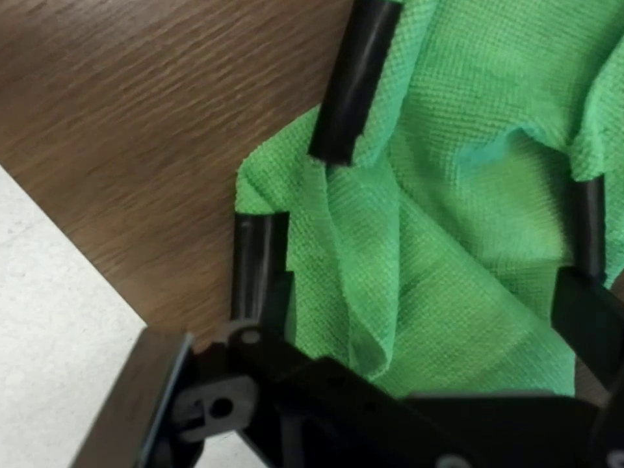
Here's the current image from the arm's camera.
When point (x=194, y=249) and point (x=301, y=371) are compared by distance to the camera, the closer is point (x=301, y=371).
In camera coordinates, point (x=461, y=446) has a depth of 0.071 m.
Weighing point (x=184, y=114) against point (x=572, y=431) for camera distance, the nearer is point (x=572, y=431).
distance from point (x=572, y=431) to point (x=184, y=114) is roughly 0.152 m
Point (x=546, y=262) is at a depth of 0.168 m.
